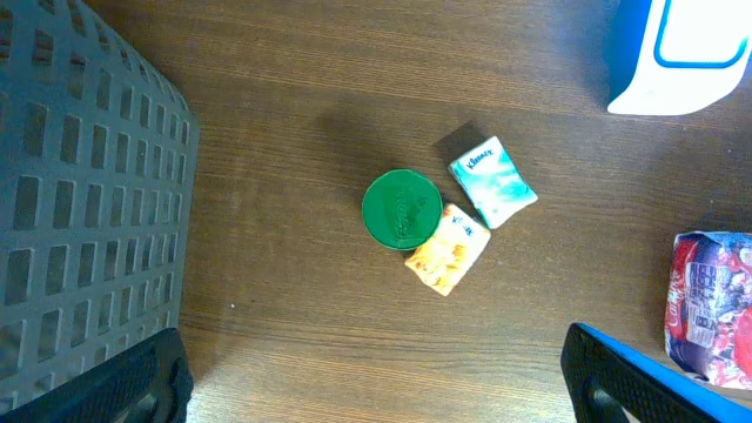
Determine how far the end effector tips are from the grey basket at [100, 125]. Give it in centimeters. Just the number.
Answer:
24.7
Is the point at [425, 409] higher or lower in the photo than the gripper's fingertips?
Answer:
lower
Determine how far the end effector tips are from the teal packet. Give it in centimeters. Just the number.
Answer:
29.4
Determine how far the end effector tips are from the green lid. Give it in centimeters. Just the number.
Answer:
21.9
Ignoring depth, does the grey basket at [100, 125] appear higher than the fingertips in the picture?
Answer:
yes
